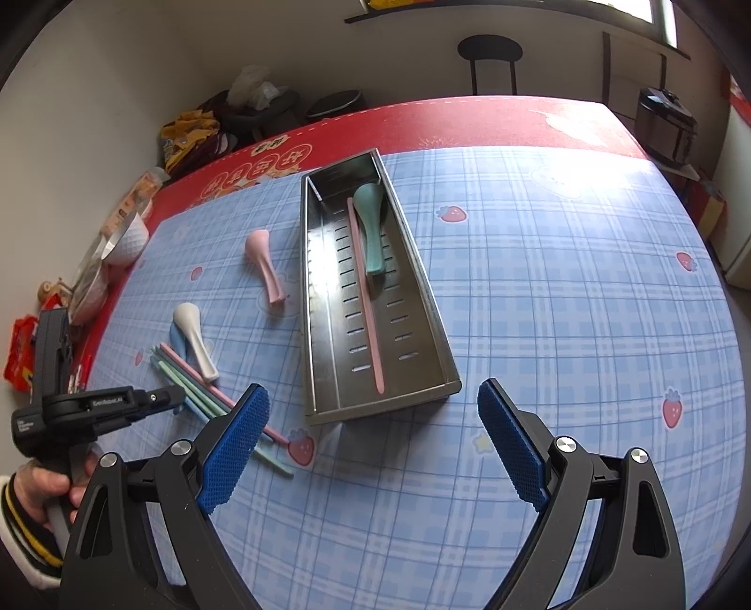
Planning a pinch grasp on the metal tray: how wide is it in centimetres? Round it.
9cm
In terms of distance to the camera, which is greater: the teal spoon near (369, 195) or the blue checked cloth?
the teal spoon
